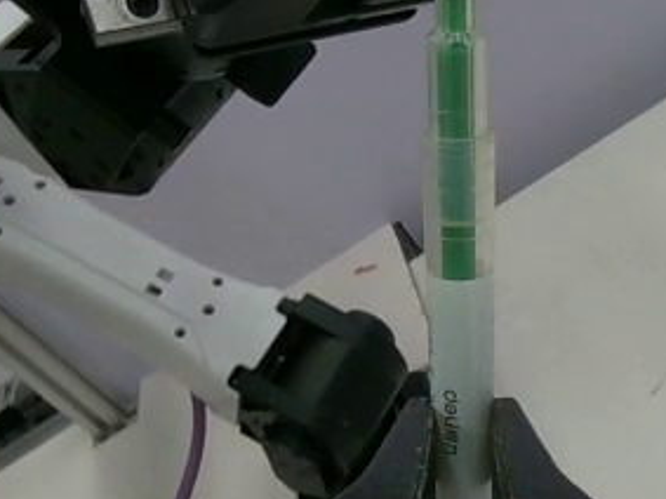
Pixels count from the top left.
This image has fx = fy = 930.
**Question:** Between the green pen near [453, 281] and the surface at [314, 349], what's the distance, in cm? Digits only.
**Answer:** 35.2

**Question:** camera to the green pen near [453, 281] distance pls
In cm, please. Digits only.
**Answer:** 12.7

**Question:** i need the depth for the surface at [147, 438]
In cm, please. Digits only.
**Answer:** 78.8

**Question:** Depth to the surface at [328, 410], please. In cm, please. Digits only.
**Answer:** 45.9

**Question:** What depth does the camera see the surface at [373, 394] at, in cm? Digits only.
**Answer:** 47.6

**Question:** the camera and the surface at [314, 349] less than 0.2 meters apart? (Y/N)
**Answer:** N.

